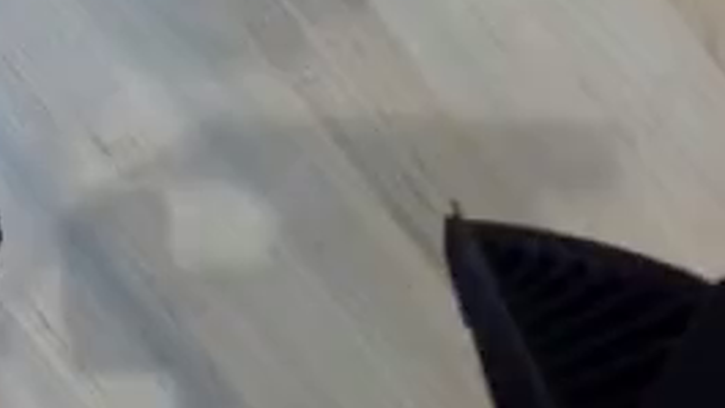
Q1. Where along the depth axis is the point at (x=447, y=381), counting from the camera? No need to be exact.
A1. Around 42 cm

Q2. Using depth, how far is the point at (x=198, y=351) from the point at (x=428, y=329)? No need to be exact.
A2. Around 9 cm

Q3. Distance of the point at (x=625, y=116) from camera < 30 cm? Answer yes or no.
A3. No

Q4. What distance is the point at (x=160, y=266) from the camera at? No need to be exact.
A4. Around 40 cm

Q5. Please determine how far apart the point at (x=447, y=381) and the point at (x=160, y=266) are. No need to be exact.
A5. Around 12 cm

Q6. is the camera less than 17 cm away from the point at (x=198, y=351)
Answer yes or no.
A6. No

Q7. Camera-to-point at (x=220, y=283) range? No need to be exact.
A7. Around 40 cm

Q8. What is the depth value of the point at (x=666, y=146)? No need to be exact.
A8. Around 42 cm

